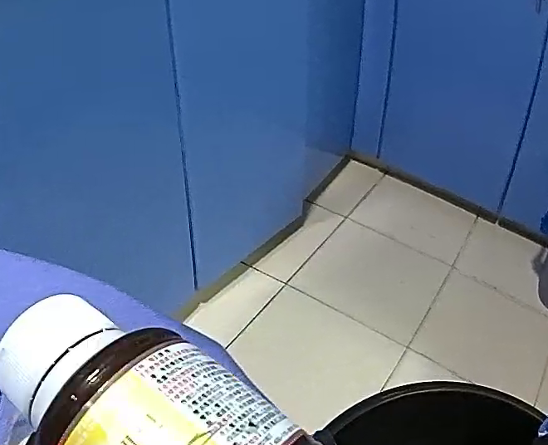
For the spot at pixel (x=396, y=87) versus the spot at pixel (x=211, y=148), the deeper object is the spot at pixel (x=396, y=87).
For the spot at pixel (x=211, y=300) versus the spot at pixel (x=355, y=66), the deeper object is the spot at pixel (x=355, y=66).
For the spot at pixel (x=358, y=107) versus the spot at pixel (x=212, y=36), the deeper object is the spot at pixel (x=358, y=107).
